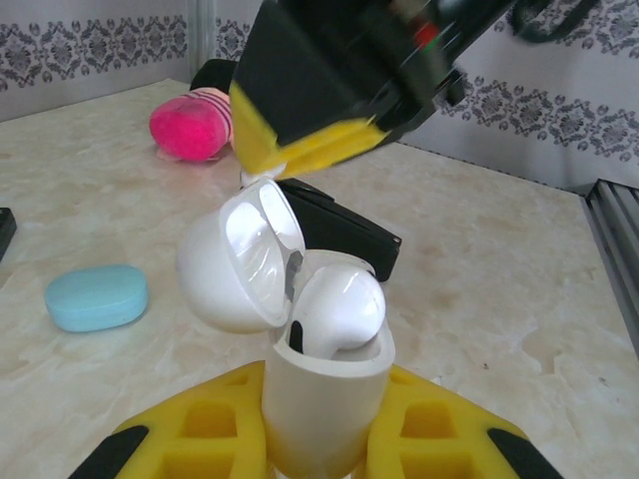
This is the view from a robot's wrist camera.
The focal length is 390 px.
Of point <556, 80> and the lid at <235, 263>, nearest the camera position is the lid at <235, 263>.
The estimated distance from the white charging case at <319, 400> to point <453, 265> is 33.6 centimeters.
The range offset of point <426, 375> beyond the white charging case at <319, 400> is 20.2 centimeters.
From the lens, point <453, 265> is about 36.8 centimeters away.
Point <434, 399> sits 7.0 centimeters from the camera.
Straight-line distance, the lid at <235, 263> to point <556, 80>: 67.5 centimeters.
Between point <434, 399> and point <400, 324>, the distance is 23.3 centimeters.
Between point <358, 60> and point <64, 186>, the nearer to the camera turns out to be point <358, 60>.
